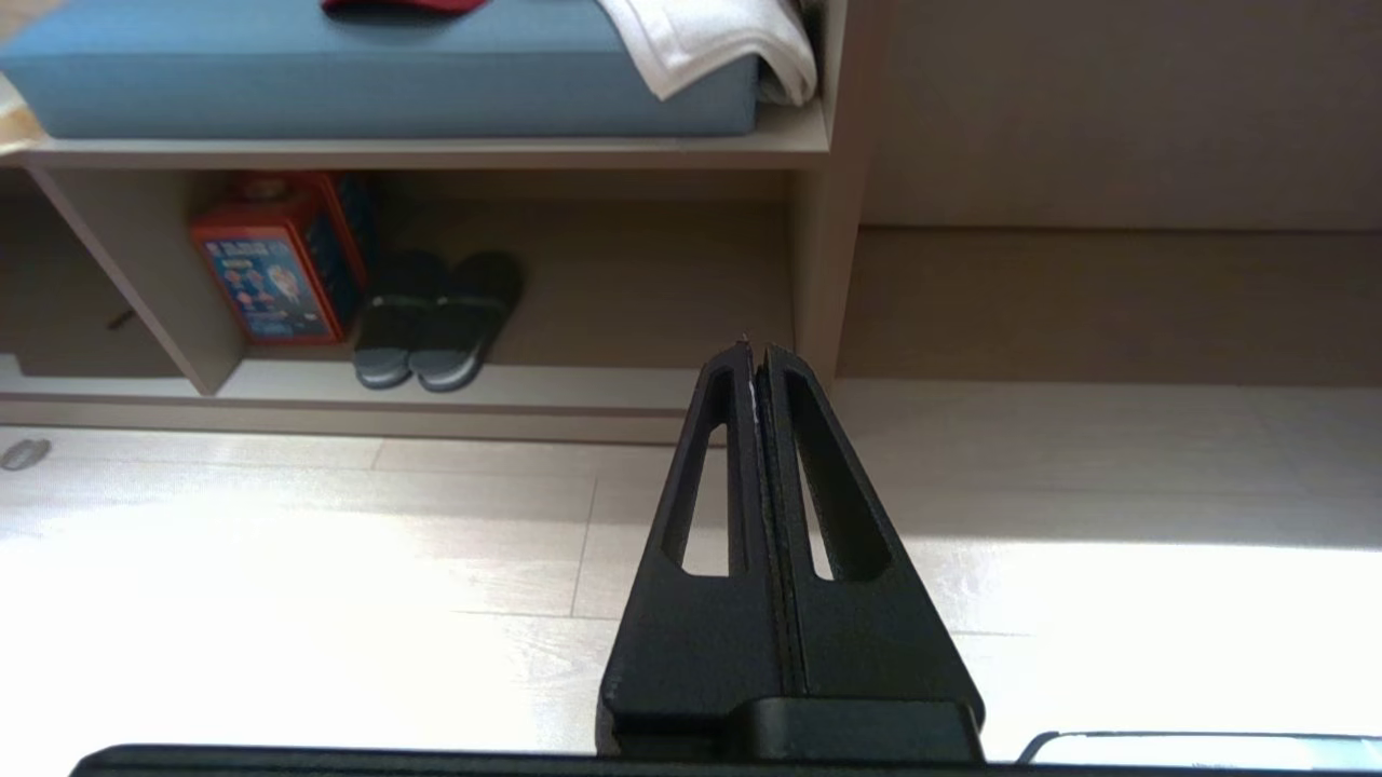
The real width of the slipper located at [482, 295] is roughly 0.098 m.
The camera is separated from the slipper located at [482, 295] by 1.022 m.
